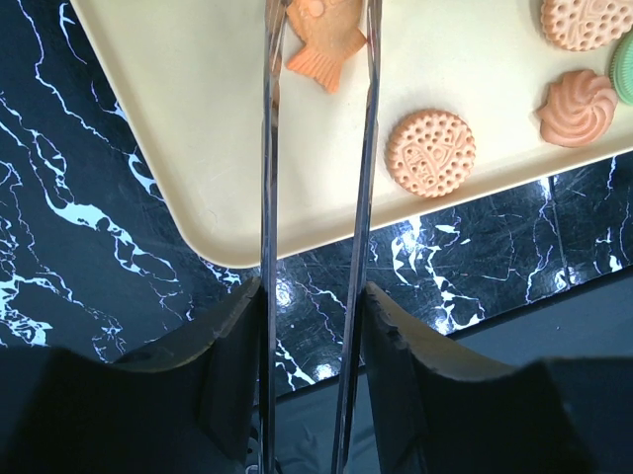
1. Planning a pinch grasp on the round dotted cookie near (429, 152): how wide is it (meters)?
0.049 m
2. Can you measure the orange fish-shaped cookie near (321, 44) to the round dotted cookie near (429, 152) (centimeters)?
7.9 cm
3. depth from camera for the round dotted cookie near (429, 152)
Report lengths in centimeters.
21.0 cm
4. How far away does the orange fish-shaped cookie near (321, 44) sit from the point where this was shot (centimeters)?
19.2 cm
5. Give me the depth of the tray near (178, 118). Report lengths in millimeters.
208 mm
